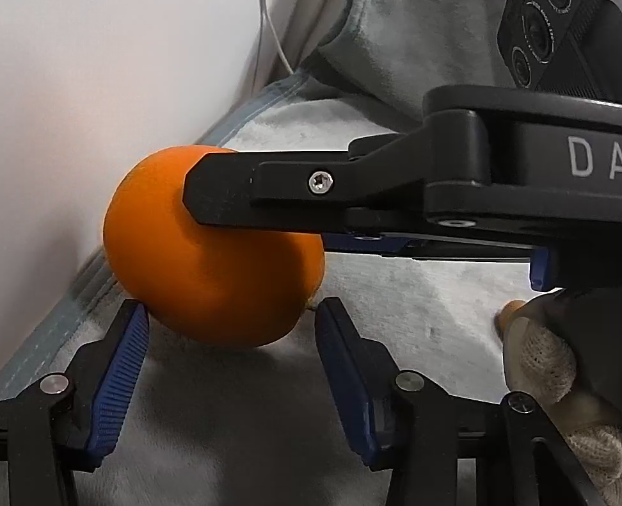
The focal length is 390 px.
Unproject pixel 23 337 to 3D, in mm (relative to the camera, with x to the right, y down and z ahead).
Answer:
(-114, 39, 128)

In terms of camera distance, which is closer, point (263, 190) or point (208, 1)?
point (263, 190)

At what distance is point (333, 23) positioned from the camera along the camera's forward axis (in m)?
0.259

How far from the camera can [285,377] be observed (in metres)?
0.156

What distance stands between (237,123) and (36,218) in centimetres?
16.8

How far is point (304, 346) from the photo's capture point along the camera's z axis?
0.552 ft

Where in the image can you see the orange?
(205,285)

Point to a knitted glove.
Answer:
(580, 394)

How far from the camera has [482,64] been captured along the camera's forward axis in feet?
0.941

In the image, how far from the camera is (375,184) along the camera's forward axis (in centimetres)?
7.5

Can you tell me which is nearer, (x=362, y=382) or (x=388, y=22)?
(x=362, y=382)

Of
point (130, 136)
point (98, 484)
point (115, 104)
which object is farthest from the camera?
point (130, 136)

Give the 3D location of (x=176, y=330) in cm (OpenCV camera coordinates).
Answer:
(-4.1, 2.5, 11.7)

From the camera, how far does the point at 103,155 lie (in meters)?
0.133

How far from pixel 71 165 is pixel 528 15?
0.522 feet

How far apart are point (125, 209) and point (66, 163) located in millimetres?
32

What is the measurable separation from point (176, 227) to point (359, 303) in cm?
11.7

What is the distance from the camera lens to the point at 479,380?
19.5cm

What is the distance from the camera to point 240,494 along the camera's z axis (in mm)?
119
